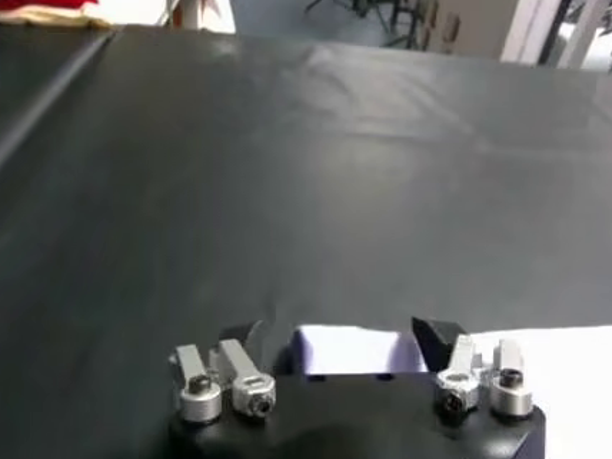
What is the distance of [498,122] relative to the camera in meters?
0.431

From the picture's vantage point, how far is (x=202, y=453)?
13.9cm

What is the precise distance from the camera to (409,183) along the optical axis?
0.346 metres

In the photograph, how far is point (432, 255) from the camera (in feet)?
0.957

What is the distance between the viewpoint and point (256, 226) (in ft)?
0.970

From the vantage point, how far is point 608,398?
0.218 meters

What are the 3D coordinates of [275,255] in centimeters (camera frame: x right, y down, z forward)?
(-1.8, 1.5, 27.9)

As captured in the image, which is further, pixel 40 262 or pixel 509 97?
pixel 509 97

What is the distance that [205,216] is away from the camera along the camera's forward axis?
0.298 m

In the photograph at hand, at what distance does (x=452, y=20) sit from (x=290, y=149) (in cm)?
143.9

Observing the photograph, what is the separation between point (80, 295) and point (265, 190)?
5.19 inches

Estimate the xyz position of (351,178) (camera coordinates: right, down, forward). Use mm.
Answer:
(33, -38, 343)

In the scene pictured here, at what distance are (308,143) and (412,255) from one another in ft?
0.440

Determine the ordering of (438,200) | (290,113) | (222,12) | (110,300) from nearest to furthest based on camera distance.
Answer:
(110,300)
(438,200)
(290,113)
(222,12)

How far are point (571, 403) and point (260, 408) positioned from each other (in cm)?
15.2

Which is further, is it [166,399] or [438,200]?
[438,200]

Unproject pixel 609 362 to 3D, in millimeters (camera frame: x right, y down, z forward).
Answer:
(155, 68, 234)

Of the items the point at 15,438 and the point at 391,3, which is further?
the point at 391,3

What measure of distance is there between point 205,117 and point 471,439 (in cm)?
32.2

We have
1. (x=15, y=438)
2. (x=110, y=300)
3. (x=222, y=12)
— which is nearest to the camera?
(x=15, y=438)

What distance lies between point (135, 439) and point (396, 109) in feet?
1.128

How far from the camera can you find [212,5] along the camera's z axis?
1033mm

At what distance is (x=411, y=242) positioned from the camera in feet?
0.976
